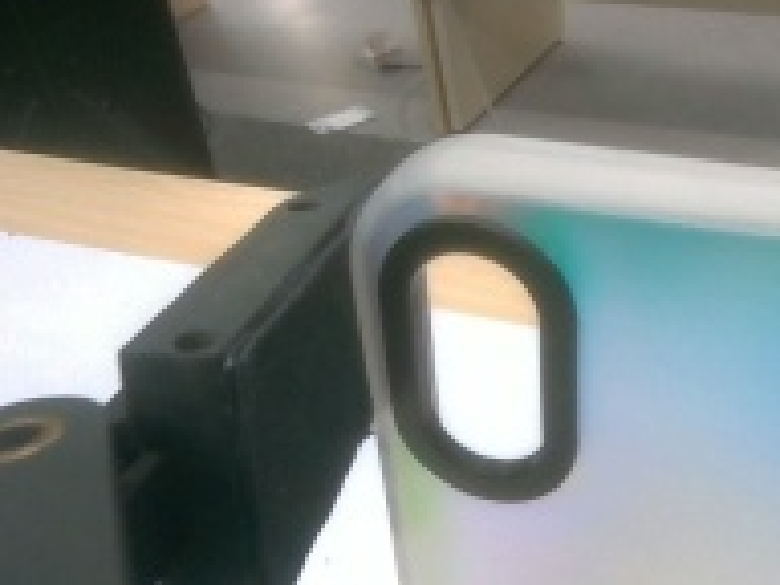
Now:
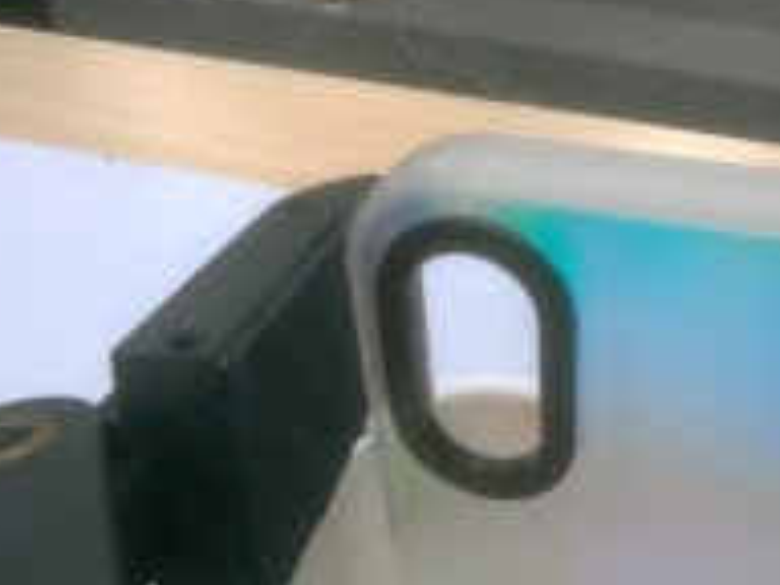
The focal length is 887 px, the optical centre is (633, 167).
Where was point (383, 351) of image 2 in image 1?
on the gripper
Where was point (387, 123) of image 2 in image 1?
hidden
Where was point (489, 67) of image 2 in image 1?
hidden
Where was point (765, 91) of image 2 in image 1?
out of view
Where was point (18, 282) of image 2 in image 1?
hidden
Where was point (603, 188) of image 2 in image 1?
moved
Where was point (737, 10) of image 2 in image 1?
out of view
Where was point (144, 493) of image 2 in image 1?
on the gripper
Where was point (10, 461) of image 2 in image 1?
on the gripper
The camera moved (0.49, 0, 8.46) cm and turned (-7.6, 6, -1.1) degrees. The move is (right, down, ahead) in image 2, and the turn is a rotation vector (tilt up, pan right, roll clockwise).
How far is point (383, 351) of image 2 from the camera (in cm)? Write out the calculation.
In image 1: it moves with the camera, so can't triangulate
Depth by eye ≈ 8.1 cm
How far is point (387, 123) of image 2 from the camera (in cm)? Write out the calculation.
In image 1: hidden, so can't triangulate
Depth by eye ≈ 37.4 cm
